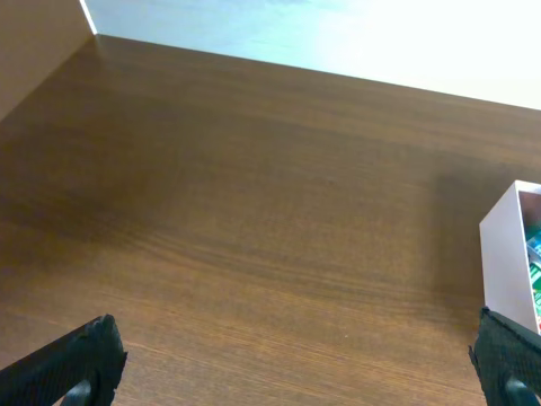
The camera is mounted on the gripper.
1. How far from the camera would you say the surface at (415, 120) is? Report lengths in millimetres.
Estimated at 582 millimetres.
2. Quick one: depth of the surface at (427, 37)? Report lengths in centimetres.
The camera is 55.8 centimetres from the surface at (427, 37).
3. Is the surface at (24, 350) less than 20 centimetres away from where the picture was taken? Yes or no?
No.
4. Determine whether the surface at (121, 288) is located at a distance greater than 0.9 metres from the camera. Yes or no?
No.
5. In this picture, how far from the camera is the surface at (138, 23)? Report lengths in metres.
Roughly 0.703 metres from the viewpoint.
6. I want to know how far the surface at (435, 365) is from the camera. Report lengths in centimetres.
36.2 centimetres from the camera.
